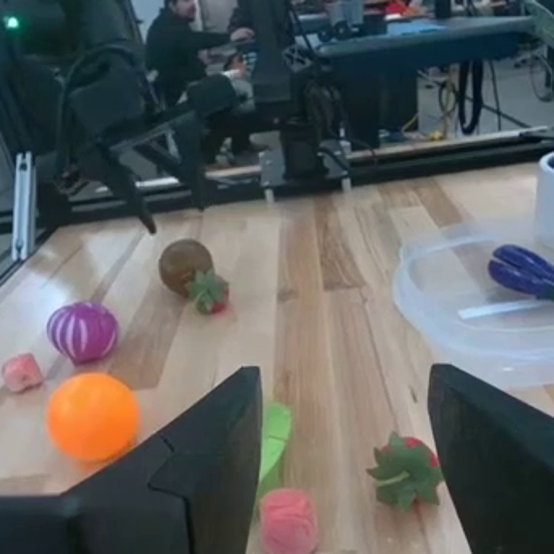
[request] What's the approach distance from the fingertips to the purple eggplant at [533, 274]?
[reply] 28.4 cm or so.
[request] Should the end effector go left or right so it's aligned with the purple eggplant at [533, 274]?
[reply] For the purple eggplant at [533, 274], it's right.
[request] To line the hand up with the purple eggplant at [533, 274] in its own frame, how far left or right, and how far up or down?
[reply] It's 16.9 cm to the right and 7.0 cm down in the gripper's frame.
